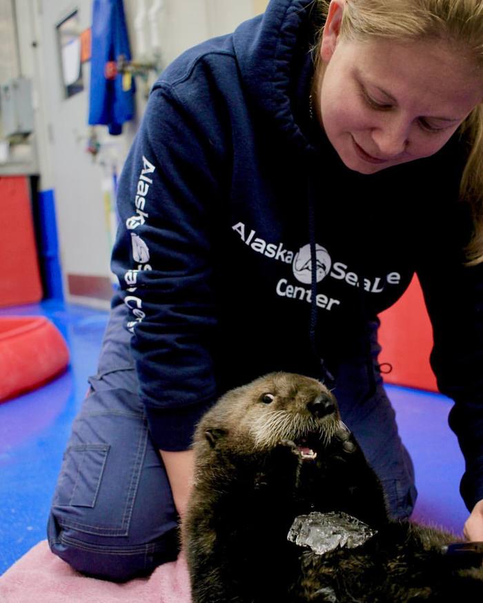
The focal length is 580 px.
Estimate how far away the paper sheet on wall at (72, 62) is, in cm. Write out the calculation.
Endpoints: (70, 40), (71, 85)
True size: about 35.0 cm
Size in the image = sqrt((71 - 70)^2 + (85 - 40)^2) = 45 px
Distance = focal length * true size / size in the image = 580 * 35.0 / 45 = 451.1 cm
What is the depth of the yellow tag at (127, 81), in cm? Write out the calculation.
Endpoints: (127, 71), (127, 91)
True size: about 12.0 cm
Size in the image = 91 - 71 = 20 px
Distance = focal length * true size / size in the image = 580 * 12.0 / 20 = 348.0 cm
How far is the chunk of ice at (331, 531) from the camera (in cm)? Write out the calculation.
Endpoints: (288, 533), (375, 533)
True size: about 12.0 cm
Size in the image = 375 - 288 = 87 px
Distance = focal length * true size / size in the image = 580 * 12.0 / 87 = 80.0 cm
